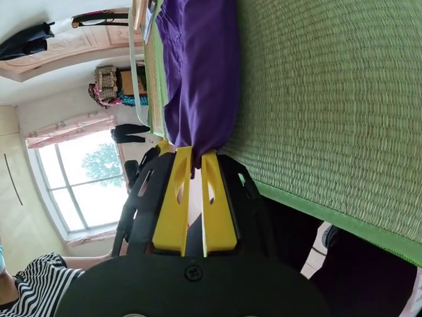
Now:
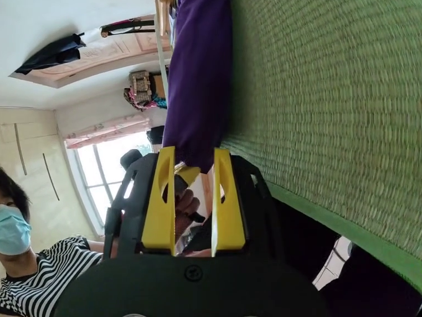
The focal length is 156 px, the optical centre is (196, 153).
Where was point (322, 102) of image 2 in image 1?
moved
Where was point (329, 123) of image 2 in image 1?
moved
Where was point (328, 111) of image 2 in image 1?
moved
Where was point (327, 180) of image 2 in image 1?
moved
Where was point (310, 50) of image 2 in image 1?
moved
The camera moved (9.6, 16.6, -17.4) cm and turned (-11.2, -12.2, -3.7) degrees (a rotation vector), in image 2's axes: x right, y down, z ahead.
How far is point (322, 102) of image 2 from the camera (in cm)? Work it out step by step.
In image 1: it moved, so can't triangulate
Depth ≈ 10.7 cm
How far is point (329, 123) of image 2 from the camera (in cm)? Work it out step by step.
In image 1: it moved, so can't triangulate
Depth ≈ 10.4 cm
